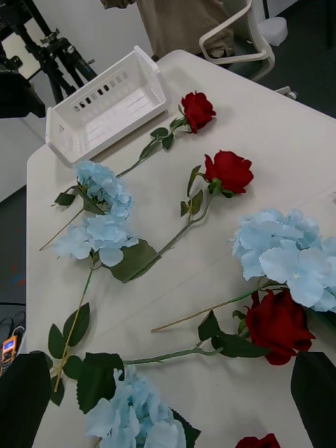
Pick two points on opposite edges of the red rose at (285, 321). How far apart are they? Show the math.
Physical size ≈ 6.7 cm
Edge pixels: (251, 336), (304, 314)
Apparent size = √((304 − 251)² + (336 − 314)²) = 57 px
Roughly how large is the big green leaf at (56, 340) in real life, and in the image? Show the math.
Physical size ≈ 5.4 cm
Edge pixels: (56, 325), (56, 358)
Apparent size = 358 − 325 = 33 px
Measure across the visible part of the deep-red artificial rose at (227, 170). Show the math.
Physical size ≈ 8.9 cm
Edge pixels: (206, 159), (250, 182)
Apparent size = √((250 − 206)² + (182 − 159)²) = 50 px
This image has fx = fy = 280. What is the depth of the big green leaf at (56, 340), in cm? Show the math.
Distance from the camera = focal length × physical size ÷ apparent size = 280 × 5.4 ÷ 33 = 45.8 cm
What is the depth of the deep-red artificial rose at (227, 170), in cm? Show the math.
Distance from the camera = focal length × physical size ÷ apparent size = 280 × 8.9 ÷ 50 = 49.8 cm
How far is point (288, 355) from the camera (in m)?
0.302
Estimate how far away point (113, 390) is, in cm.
35.5
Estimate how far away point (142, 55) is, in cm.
78.6
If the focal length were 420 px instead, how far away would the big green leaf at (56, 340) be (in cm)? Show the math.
Distance from the camera = focal length × physical size ÷ apparent size = 420 × 5.4 ÷ 33 = 68.7 cm
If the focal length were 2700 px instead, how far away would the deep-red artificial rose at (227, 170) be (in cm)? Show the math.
Distance from the camera = focal length × physical size ÷ apparent size = 2700 × 8.9 ÷ 50 = 480.6 cm
